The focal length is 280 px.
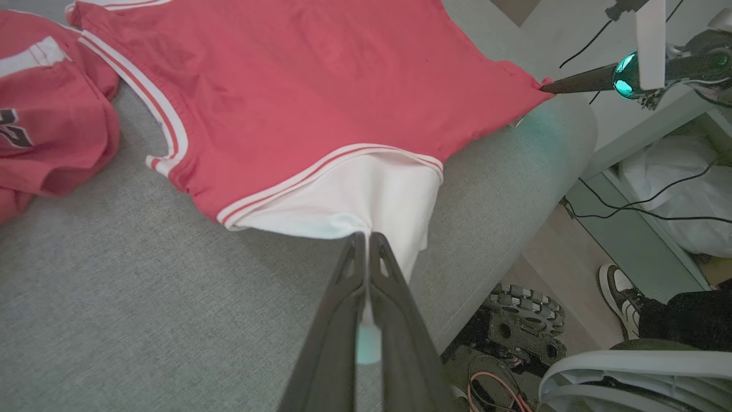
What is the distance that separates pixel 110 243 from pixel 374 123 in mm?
222

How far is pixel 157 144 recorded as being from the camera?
0.201 m

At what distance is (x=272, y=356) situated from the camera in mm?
178

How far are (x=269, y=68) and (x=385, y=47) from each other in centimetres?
14.9

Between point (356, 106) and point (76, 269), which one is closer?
point (76, 269)

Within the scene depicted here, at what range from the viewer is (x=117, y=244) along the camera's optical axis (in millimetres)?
170

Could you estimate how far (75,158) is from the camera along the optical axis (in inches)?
6.45

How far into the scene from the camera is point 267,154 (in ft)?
0.668

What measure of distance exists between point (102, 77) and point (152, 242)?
0.139m

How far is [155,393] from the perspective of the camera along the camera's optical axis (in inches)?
5.99

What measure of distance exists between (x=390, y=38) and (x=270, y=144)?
0.751 feet

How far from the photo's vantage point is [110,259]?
0.166 m

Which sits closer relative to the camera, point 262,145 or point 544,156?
point 262,145

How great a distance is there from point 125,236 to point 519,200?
0.354 metres

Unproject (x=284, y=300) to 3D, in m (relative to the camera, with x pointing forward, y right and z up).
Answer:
(0.191, -0.055, -0.056)

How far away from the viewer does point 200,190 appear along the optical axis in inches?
7.21

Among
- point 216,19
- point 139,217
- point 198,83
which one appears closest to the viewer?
point 139,217

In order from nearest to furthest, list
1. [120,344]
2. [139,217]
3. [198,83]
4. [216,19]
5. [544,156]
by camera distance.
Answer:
[120,344] → [139,217] → [198,83] → [216,19] → [544,156]

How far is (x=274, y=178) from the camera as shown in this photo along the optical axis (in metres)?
0.186

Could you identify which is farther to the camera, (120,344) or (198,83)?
(198,83)

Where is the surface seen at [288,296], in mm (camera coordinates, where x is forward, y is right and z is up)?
(193, -53, -54)

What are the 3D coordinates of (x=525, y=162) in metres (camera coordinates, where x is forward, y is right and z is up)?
(0.336, 0.196, 0.068)

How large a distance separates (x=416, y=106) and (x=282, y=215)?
22.0cm
